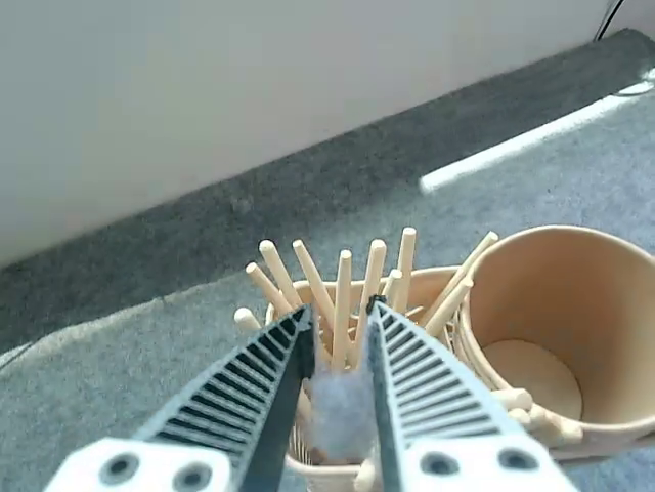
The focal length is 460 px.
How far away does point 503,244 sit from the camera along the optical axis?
0.170 metres

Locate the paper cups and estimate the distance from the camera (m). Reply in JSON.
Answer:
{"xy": [542, 328], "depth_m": 0.215}

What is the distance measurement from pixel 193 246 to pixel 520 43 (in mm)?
416

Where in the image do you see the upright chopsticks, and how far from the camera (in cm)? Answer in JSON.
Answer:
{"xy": [343, 292], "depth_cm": 19.3}

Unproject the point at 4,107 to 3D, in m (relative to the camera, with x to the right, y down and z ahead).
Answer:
(-0.220, -0.094, 0.315)

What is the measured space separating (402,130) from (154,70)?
25.5cm

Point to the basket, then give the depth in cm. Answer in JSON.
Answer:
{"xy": [430, 278], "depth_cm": 19.6}

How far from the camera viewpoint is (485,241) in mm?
176

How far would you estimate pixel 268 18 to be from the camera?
0.358 meters

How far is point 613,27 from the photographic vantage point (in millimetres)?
570

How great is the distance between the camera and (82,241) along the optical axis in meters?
0.418

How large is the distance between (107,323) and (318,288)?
0.245 meters

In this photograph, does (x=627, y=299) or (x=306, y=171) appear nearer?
(x=627, y=299)

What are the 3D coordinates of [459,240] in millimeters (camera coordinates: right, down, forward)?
(113, -4, 399)

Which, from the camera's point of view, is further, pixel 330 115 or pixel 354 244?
pixel 330 115

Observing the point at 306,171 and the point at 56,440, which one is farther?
the point at 306,171

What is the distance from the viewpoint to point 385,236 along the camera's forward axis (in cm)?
40.6

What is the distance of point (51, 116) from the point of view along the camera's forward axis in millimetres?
335

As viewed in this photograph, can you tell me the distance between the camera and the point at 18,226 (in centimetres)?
38.7

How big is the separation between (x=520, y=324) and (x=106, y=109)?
321mm
